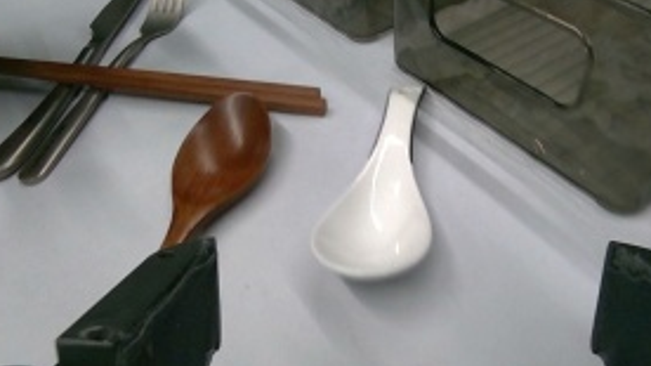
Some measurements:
Does the wooden spoon located at column 222, row 154 appear somewhere other than right of the photo's centre?
[A] no [B] yes
Answer: B
Going by the picture, should the wooden spoon located at column 222, row 154 be shifted right or left to make it less off-centre?
[A] right [B] left
Answer: A
